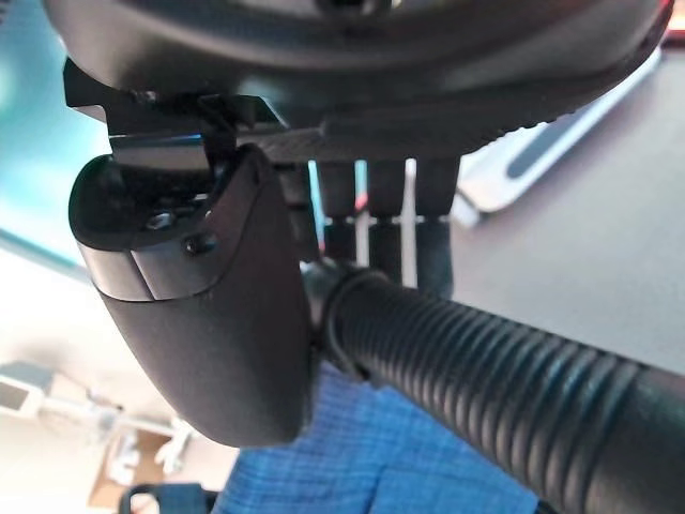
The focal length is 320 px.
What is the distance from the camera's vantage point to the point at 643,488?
34 mm

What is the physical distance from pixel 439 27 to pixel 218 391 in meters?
0.076

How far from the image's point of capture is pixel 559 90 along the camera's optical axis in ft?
0.173

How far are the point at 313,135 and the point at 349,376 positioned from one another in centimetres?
5.9

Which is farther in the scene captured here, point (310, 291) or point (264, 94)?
point (310, 291)

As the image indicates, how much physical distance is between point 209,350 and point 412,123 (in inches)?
2.26

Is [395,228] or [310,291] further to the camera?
[395,228]

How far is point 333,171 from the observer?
0.120 meters

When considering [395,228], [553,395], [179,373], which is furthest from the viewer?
[395,228]

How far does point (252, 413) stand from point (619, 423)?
0.224 feet

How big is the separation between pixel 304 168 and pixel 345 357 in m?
0.071

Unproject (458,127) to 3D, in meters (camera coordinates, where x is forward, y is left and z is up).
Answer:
(0.062, -0.022, 0.027)

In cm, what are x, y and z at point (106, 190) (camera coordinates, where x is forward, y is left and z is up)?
(6.0, 4.4, 1.5)

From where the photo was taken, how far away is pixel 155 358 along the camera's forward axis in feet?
0.211

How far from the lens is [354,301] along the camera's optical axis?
0.264ft

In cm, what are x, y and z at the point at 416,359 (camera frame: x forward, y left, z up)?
(6.3, -1.5, -1.8)

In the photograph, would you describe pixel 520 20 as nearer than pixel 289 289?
Yes

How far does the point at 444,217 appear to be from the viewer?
4.84 inches

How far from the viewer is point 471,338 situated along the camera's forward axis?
5.4cm

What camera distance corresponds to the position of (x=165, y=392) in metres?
0.073

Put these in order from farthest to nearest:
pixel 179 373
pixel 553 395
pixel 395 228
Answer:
pixel 395 228, pixel 179 373, pixel 553 395

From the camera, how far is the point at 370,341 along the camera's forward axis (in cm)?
7.3
